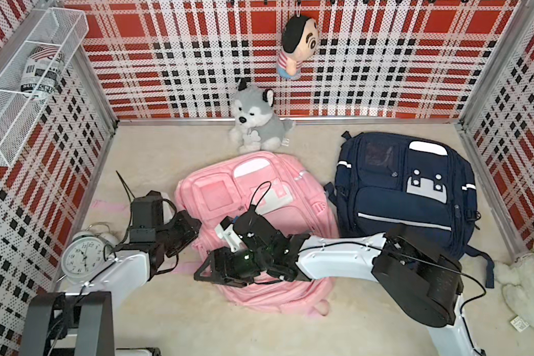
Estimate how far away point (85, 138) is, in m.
1.137
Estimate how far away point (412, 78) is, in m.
1.176
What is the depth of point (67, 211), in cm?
102.8
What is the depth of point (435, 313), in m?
0.495
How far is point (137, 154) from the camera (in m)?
1.144
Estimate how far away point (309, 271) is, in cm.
65.8
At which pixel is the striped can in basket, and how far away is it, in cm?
(41, 74), 74.8 cm
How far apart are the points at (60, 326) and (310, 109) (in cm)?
97.6
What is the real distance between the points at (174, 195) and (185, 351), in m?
0.365
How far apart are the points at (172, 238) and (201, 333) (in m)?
0.223
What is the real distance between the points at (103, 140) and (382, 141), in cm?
90.3
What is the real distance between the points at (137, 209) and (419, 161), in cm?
77.0
